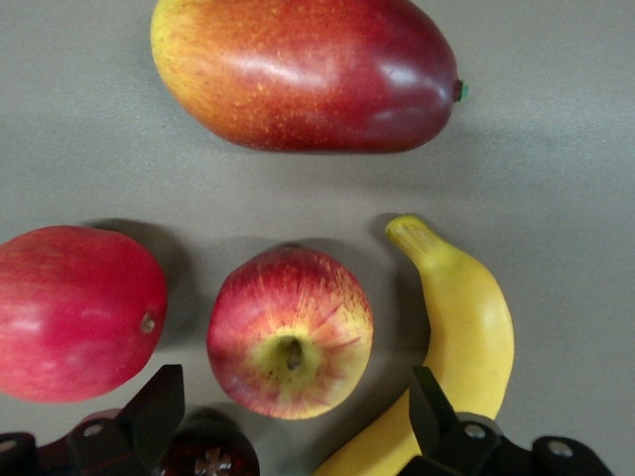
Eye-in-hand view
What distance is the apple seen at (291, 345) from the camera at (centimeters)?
Close to 15.9 cm.
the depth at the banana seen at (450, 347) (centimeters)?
The camera is 18.4 cm from the banana seen at (450, 347).
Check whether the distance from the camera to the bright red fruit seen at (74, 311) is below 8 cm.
no
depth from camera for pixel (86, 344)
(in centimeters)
I'd say 14.4 cm.
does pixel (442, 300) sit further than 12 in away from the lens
no
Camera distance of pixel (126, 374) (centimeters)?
Depth: 16.5 cm.
